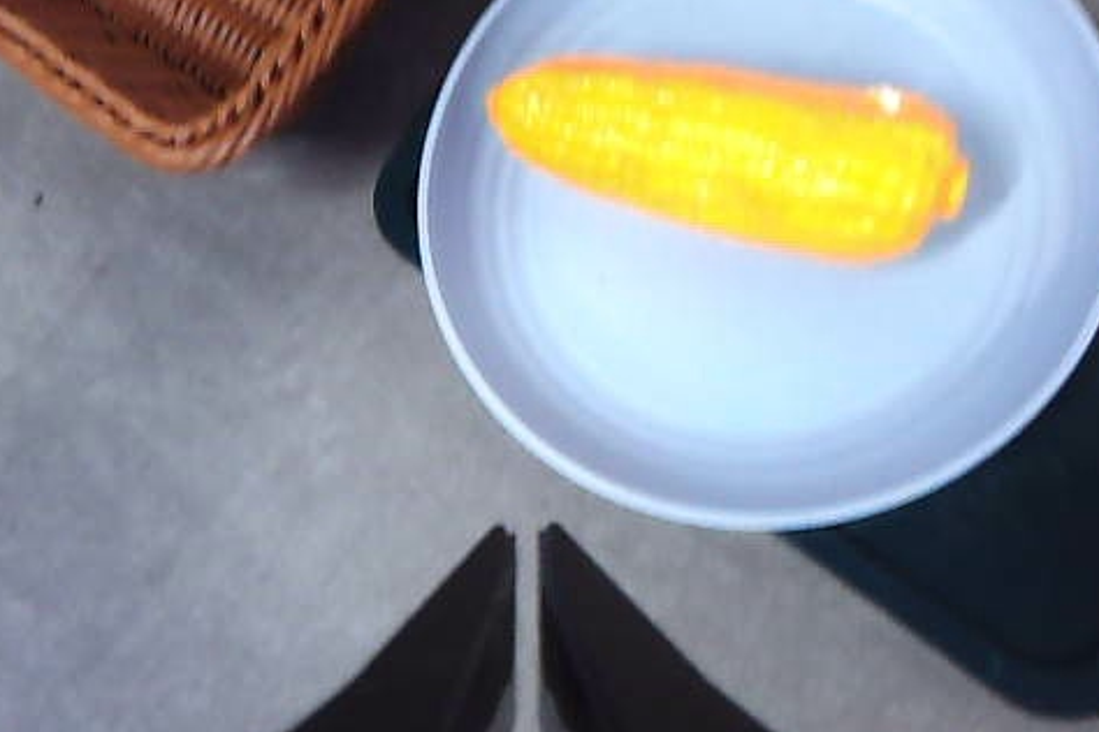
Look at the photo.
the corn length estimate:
131 mm
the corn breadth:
45 mm
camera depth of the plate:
314 mm
